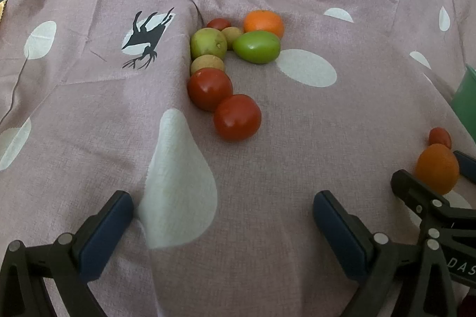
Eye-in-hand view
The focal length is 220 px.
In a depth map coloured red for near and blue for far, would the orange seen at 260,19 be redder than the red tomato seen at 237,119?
no
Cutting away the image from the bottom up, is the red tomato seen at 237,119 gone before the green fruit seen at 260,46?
yes
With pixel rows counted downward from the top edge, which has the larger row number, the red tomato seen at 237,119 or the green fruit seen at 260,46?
the red tomato
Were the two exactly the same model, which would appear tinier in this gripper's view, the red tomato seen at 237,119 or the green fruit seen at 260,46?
the green fruit
